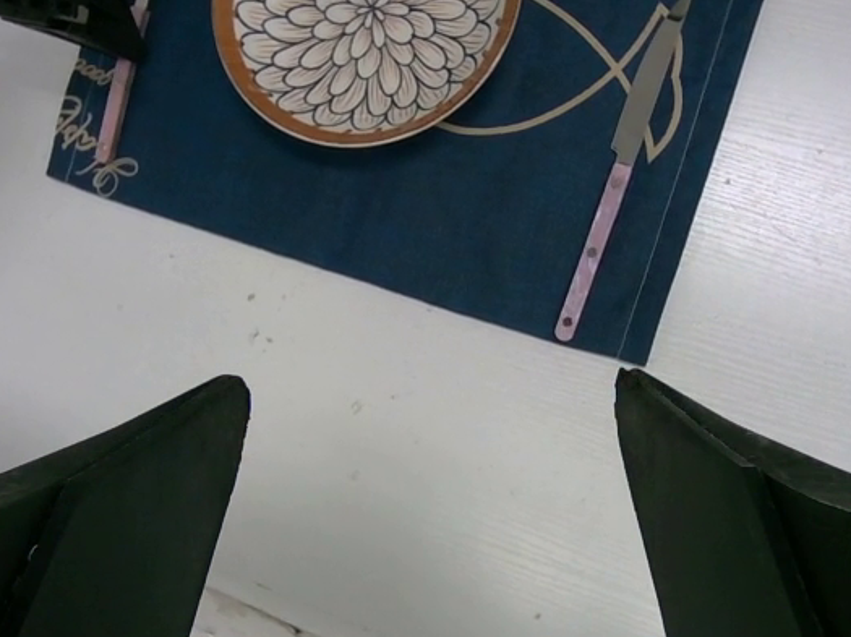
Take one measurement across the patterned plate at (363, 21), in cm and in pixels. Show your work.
True size ~ 19.8 cm
Edge pixels: (214, 28), (513, 28)
Size in the image = 513 - 214 = 299 px
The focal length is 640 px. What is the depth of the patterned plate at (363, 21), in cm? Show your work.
Depth = focal length * true size / size in the image = 640 * 19.8 / 299 = 42.4 cm
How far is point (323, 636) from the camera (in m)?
0.43
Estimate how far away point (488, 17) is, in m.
0.40
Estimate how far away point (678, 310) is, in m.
0.40
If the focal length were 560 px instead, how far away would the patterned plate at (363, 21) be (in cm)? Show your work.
Depth = focal length * true size / size in the image = 560 * 19.8 / 299 = 37.1 cm
